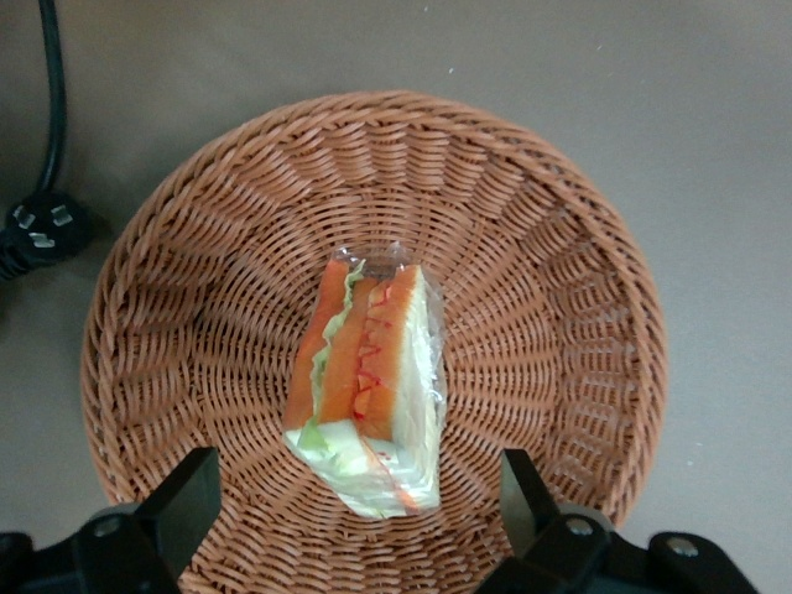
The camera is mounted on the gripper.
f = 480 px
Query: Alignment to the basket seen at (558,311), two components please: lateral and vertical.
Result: 10.5 centimeters right, then 2.8 centimeters up.
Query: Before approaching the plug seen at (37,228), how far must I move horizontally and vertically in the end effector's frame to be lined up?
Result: 17.3 centimeters left, then 7.6 centimeters up.
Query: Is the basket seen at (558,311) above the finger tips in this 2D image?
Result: Yes.
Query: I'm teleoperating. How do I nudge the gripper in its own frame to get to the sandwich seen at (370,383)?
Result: 0.2 centimeters right, then 2.2 centimeters up, then 1.4 centimeters forward.
